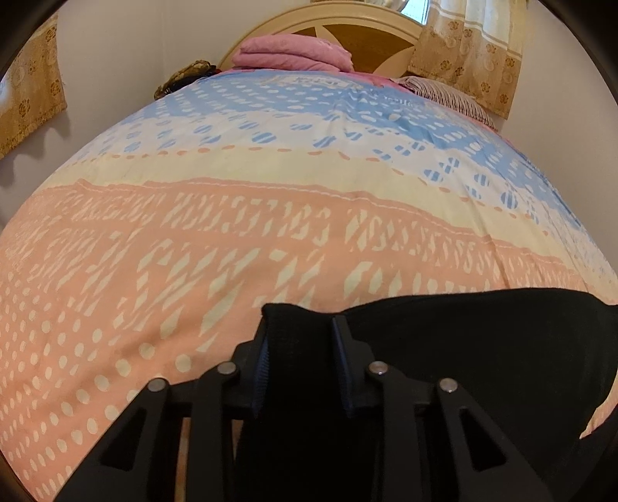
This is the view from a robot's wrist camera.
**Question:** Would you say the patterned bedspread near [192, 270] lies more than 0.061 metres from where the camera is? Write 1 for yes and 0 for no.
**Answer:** 1

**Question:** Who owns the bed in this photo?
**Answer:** Can't tell from the photo

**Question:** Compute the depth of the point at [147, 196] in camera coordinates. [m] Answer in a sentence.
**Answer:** Measured from the camera, the point at [147, 196] is 0.173 metres away.

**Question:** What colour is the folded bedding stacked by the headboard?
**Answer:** Pink

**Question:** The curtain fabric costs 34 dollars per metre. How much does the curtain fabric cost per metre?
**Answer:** The curtain fabric costs 34 dollars per metre.

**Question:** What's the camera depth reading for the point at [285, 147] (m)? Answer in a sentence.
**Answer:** Measured from the camera, the point at [285, 147] is 0.233 metres away.

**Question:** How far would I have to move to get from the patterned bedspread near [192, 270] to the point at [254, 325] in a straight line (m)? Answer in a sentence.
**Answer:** The point at [254, 325] lies at a distance from the patterned bedspread near [192, 270] of about 0.052 metres.

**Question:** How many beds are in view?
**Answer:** There is one bed in view.

